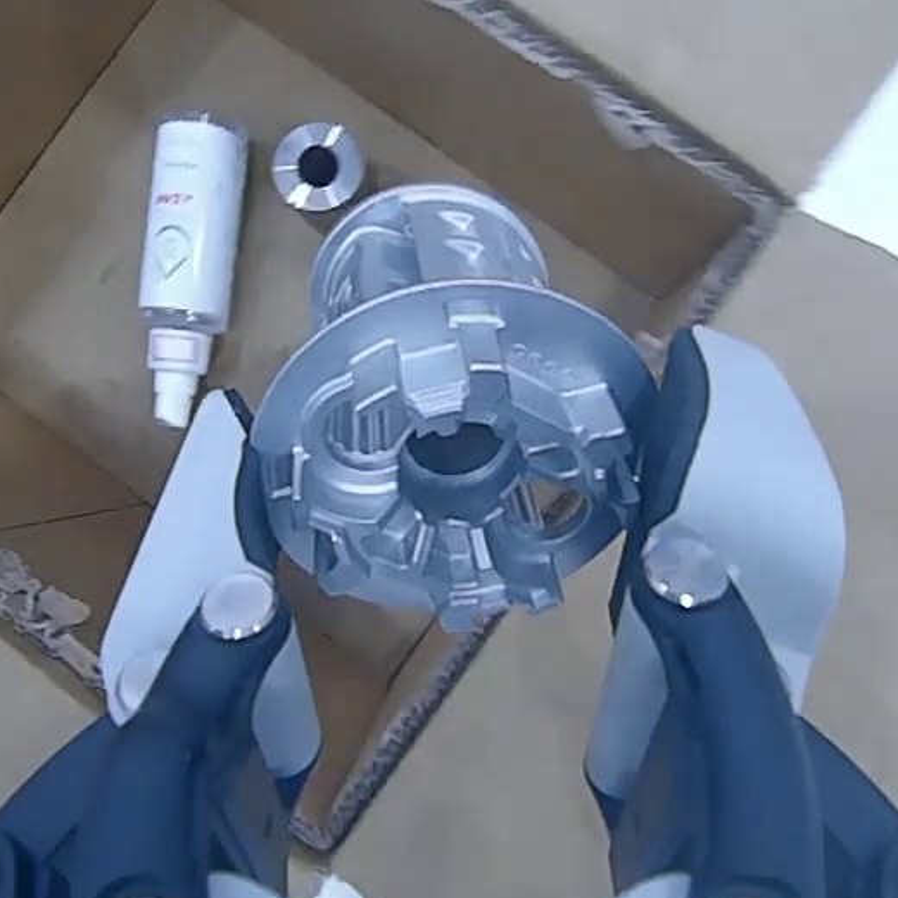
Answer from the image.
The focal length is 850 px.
est. length of the white bottle: 14 cm
required jaw opening for the white bottle: 4 cm
